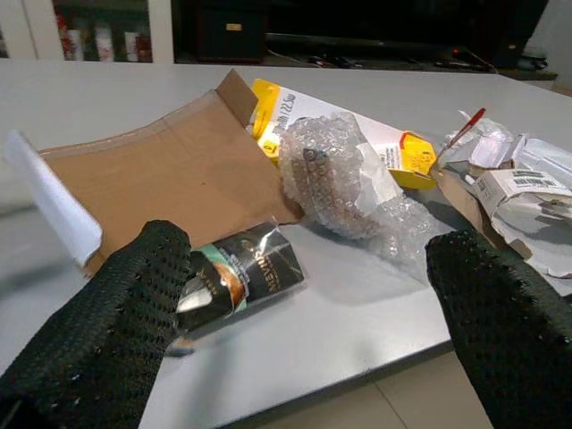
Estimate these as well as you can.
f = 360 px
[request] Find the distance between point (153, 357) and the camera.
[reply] 7.6 cm
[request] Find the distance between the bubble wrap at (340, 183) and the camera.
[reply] 23.4 cm
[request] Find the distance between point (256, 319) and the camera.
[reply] 20.2 cm
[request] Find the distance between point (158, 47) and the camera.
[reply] 98.6 cm
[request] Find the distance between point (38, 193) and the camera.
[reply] 17.3 cm
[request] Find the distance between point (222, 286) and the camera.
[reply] 18.5 cm
